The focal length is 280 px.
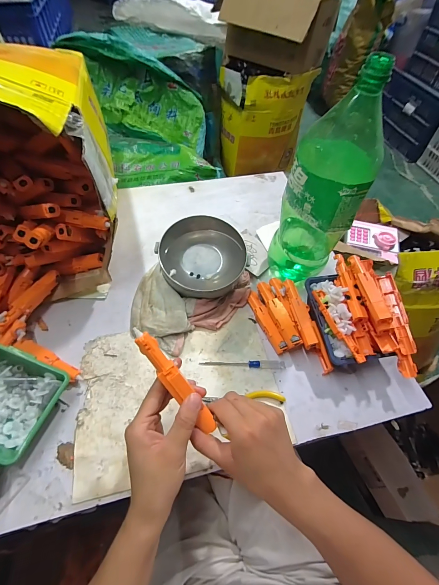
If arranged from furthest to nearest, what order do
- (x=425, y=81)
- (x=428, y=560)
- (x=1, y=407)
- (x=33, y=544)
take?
(x=425, y=81)
(x=428, y=560)
(x=33, y=544)
(x=1, y=407)

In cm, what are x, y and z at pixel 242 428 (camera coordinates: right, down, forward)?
(2.2, 12.9, 26.3)

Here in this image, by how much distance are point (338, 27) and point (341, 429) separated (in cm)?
235.0

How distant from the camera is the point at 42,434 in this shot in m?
0.352

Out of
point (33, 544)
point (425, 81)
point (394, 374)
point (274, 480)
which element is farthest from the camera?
point (425, 81)

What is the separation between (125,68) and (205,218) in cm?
71.6

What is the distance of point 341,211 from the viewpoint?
0.357 m

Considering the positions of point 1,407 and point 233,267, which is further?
point 233,267

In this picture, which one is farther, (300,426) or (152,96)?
(152,96)

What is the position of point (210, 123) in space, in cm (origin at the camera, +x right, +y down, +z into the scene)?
(-3.3, -60.5, 99.5)

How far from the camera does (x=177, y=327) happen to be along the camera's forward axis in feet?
1.415

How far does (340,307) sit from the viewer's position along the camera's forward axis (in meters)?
0.410

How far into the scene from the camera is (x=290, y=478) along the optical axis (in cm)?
26.5

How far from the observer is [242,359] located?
0.429 m

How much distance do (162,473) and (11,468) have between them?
0.711 feet

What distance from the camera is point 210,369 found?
1.370 ft

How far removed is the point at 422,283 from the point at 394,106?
1909 millimetres

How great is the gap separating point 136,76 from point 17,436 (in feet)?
3.180

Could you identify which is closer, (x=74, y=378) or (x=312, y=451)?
(x=74, y=378)

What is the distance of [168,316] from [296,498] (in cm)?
28.0

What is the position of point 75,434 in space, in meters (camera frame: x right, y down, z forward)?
(-0.182, 0.180, 0.352)

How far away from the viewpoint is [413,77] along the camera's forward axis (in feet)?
5.277

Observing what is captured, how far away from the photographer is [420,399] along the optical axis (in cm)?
40.7
